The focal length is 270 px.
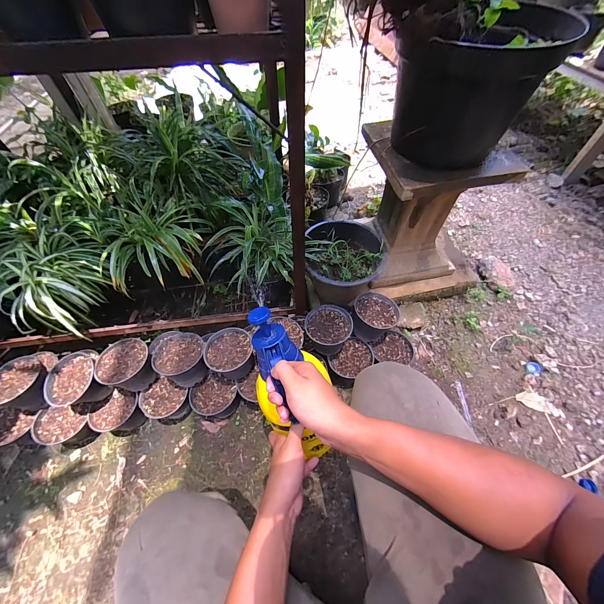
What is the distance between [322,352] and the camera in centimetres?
77.4

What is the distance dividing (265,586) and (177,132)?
1.042 meters

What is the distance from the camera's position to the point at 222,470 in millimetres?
693

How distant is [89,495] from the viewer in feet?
2.217

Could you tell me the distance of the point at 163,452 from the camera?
2.382 feet

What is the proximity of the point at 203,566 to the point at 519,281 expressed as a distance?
4.254ft

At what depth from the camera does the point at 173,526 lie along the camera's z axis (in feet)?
1.215

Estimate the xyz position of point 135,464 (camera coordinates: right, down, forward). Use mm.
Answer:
(-436, 426, 710)

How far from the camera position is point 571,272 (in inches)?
42.95

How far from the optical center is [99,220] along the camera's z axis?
812 mm

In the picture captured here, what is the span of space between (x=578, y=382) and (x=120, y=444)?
1.357m

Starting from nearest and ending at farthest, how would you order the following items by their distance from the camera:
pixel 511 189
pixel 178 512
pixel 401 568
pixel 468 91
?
pixel 401 568, pixel 178 512, pixel 468 91, pixel 511 189

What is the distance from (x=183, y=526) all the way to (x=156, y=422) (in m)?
0.471

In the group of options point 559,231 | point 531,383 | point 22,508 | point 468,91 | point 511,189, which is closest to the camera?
point 468,91

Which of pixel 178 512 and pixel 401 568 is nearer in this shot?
pixel 401 568

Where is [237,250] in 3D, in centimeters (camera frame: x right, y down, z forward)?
(-17.8, -14.2, 74.5)

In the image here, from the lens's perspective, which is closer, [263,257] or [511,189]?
[263,257]

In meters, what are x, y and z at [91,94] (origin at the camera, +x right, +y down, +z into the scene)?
(-0.654, -0.645, 0.842)

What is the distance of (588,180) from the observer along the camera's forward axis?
1.401 metres

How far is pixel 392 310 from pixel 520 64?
21.71 inches

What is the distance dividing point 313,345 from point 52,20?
745mm

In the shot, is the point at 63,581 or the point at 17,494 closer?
the point at 63,581

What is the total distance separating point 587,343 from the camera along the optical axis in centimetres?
90.8
